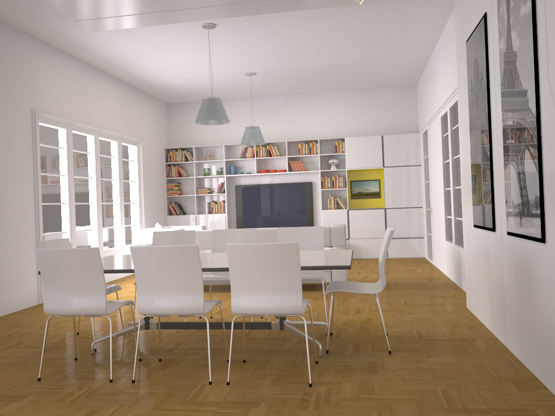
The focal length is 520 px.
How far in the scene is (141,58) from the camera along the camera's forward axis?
311 inches

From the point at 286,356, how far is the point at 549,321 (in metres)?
1.83

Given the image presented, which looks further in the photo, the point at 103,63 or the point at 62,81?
the point at 103,63

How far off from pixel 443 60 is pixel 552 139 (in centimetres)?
478

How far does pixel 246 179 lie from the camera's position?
438 inches

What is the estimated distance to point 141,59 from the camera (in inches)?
313

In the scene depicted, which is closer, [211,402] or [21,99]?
[211,402]

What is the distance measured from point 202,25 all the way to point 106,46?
1.62m

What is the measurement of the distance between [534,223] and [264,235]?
4104 mm

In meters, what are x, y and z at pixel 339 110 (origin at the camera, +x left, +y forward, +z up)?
(-1.30, 10.87, 2.05)

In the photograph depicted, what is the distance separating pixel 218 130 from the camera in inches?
444

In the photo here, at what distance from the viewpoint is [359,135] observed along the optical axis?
1081cm

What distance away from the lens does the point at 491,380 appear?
10.8 ft

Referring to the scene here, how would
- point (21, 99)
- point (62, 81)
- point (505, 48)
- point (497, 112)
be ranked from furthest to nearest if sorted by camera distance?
point (62, 81), point (21, 99), point (497, 112), point (505, 48)

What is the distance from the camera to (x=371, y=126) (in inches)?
424

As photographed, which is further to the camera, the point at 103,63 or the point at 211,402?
the point at 103,63

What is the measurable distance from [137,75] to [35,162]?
2917mm

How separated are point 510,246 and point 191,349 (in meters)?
2.61

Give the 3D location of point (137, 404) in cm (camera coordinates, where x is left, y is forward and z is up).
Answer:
(84, 310, -118)

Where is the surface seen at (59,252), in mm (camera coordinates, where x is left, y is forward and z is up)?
(1475, 3483, -303)

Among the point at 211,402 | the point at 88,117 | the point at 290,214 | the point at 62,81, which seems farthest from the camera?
the point at 290,214

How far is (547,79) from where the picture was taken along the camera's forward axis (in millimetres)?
2924

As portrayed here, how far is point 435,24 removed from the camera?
6909 millimetres
